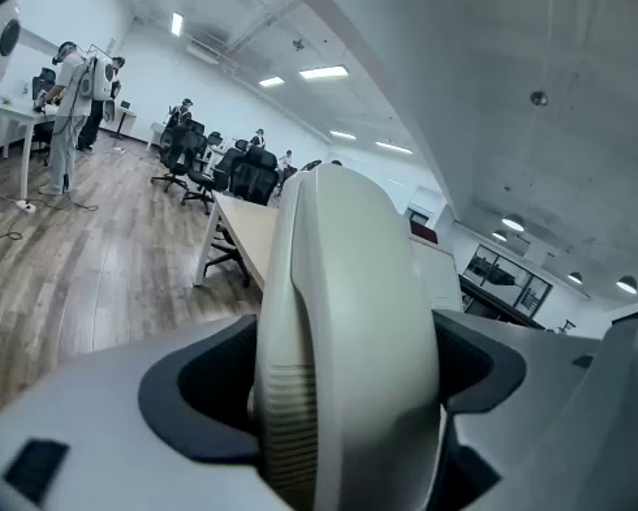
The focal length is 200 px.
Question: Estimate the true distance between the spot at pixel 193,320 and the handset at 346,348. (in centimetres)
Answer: 157.3 cm

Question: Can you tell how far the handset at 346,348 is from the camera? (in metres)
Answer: 0.060 m

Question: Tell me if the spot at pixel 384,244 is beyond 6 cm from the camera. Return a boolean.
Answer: true

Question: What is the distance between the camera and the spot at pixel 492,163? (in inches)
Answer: 112.2 in

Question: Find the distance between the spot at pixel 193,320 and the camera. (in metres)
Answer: 1.280 m

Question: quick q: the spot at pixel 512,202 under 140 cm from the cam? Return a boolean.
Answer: false

